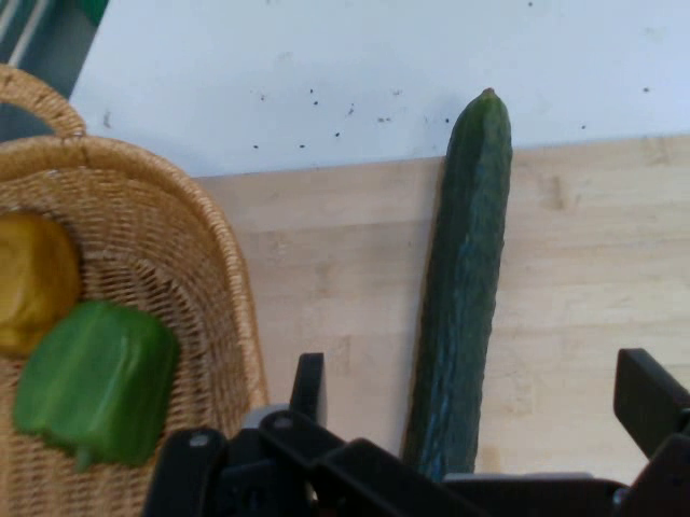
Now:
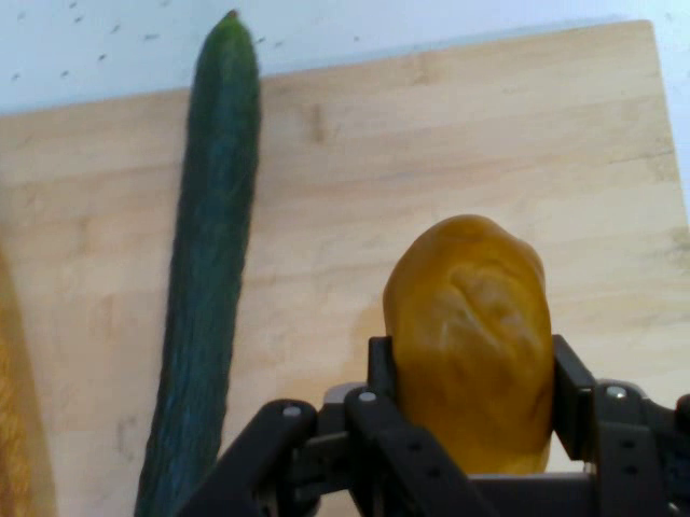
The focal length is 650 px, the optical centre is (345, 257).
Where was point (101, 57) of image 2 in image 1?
[340, 134]
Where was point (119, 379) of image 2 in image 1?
[354, 418]
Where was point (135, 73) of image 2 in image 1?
[371, 149]
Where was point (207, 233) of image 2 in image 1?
[469, 273]
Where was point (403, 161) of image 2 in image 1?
[648, 230]
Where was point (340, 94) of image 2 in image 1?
[579, 168]
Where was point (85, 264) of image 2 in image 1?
[325, 305]
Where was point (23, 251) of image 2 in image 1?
[265, 290]
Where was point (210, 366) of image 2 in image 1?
[468, 403]
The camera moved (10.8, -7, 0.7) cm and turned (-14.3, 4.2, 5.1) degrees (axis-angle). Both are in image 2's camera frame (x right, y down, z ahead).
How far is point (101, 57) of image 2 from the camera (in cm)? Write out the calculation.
Match in image 1: (340, 134)
Lens distortion: small
Without the rotation = (340, 134) rotated by (14.3, -4.2, -5.1) degrees = (270, -44)
Disparity in x = 270 - 101 = 169 px
Pixels from centre = 270 - 345 = -75 px
Depth = (focal length * move right - pixels from centre * move ahead) / disparity = (650 * 10.8 - (-75) * 0.7) / 169 = (7020 - (-52.5)) / 169 = 7072.5 / 169 = 41.8 cm
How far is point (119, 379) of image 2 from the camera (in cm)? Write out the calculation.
Match in image 1: (354, 418)
Lens distortion: small
Without the rotation = (354, 418) rotated by (14.3, -4.2, -5.1) degrees = (313, 254)
Disparity in x = 313 - 119 = 194 px
Pixels from centre = 313 - 345 = -32 px
Depth = (focal length * move right - pixels from centre * move ahead) / disparity = (650 * 10.8 - (-32) * 0.7) / 194 = (7020 - (-22.4)) / 194 = 7042.4 / 194 = 36.3 cm
